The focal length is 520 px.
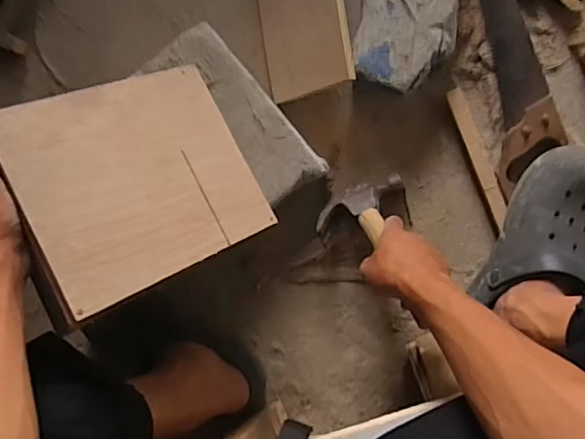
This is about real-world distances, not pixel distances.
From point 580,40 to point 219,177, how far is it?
0.485m

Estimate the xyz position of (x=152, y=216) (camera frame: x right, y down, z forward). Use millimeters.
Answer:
(-135, -4, 505)

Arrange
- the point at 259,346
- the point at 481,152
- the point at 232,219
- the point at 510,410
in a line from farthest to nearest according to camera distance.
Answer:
the point at 259,346 → the point at 481,152 → the point at 232,219 → the point at 510,410

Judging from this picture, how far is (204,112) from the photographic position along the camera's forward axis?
0.564 meters

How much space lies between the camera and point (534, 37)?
65.5 centimetres

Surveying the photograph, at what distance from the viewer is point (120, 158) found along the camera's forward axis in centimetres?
50.3

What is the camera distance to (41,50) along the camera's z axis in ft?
2.457

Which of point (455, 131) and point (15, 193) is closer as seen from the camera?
point (15, 193)

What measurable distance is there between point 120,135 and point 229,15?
29.7 cm

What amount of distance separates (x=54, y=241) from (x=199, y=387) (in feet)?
0.773

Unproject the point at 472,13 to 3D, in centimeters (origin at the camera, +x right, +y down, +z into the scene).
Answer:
(23.4, -26.7, 66.1)

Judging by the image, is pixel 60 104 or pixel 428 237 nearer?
pixel 60 104

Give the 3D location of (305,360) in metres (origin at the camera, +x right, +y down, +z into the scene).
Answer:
(0.017, 0.188, 0.715)

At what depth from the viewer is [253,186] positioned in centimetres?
57.0

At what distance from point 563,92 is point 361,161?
0.272m

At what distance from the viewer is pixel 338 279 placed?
70.0cm

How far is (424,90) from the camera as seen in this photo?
0.666 meters

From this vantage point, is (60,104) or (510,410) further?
(60,104)

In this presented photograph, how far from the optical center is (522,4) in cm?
65.1

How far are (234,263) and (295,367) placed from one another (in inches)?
6.35

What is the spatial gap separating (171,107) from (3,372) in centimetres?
29.1

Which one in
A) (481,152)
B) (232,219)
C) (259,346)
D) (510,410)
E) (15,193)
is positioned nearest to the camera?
(510,410)

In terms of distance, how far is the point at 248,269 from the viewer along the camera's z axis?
2.344 feet
